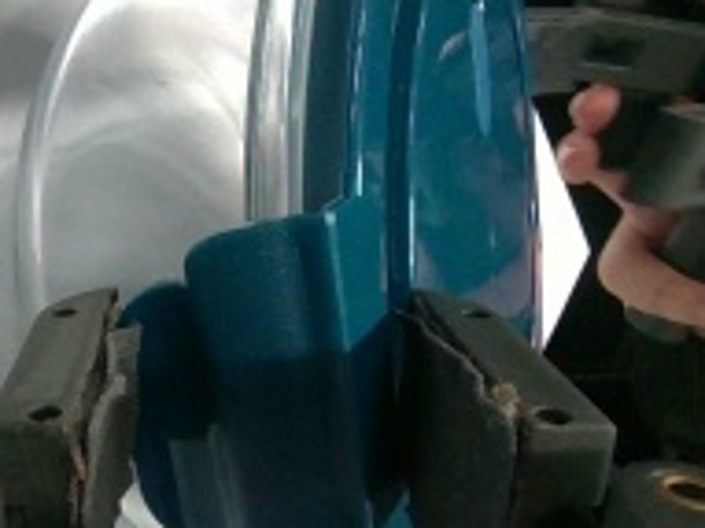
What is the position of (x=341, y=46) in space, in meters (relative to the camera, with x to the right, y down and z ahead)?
(-0.002, -0.027, 0.103)

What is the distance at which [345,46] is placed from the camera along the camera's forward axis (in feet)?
0.338

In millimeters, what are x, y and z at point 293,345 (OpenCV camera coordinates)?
(-7, 9, 91)

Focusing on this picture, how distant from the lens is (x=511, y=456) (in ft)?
0.236

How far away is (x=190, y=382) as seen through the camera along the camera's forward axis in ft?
0.328

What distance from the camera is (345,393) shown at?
0.092 meters

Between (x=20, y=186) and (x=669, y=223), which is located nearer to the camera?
(x=20, y=186)

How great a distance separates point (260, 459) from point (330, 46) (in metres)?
0.052

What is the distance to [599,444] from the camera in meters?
0.073

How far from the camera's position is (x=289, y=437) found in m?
0.093

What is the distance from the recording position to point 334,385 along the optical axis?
9.1 cm

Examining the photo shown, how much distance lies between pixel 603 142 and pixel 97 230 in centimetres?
18.4

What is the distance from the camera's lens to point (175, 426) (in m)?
0.100

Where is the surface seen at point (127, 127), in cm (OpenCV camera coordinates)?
(-5.4, -3.3, 18.7)

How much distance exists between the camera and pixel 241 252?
0.091m

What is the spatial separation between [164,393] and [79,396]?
2.6 centimetres

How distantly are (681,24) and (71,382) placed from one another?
0.255 metres

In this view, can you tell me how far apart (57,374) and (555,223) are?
48.3 cm
